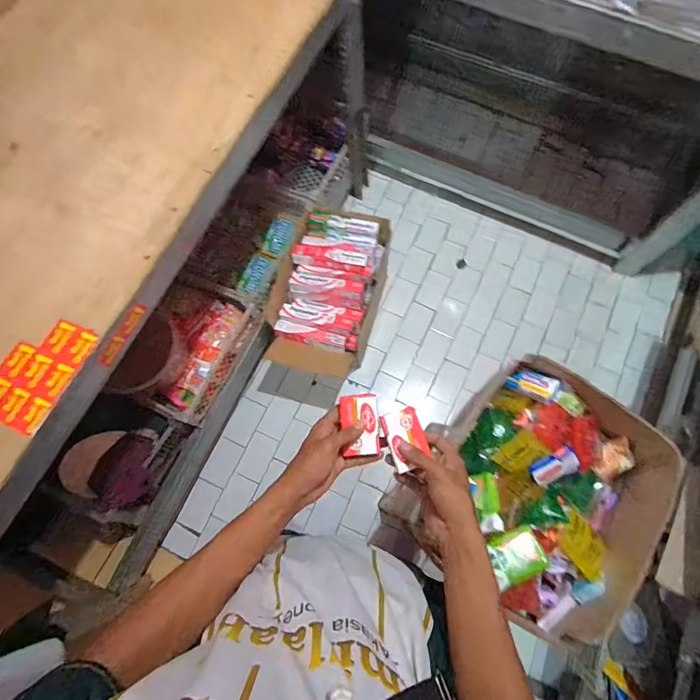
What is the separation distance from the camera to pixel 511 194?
5.623 ft

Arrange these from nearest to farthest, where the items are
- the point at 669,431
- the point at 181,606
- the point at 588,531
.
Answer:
1. the point at 181,606
2. the point at 588,531
3. the point at 669,431

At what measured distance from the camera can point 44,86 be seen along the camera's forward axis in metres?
0.855

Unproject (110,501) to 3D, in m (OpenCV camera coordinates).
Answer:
(-0.634, 0.404, 1.129)

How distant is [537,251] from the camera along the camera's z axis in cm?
155.4

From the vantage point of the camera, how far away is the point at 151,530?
3.991 ft

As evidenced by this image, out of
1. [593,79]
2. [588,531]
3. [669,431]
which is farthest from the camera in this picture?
[593,79]

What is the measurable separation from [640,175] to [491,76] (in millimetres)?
648

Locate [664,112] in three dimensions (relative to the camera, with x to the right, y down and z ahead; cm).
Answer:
(103.0, -77.2, 132.2)

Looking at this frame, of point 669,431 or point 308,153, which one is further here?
point 308,153

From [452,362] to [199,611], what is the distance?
1.169 meters

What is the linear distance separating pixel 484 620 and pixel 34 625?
3.259ft

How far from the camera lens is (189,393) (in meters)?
1.285

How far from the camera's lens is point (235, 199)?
4.743 feet

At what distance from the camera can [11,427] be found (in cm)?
64.1

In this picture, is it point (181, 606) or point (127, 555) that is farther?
point (127, 555)

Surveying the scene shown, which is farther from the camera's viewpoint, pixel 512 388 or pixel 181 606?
pixel 512 388

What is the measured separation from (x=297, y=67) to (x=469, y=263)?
2.952ft

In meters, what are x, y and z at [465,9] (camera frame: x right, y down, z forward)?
(0.400, -1.160, 1.425)

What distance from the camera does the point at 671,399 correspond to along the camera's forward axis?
1.168 metres

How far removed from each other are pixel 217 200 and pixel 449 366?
0.940 meters

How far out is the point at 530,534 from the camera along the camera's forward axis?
572 millimetres

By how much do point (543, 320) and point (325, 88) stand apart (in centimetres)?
107.4
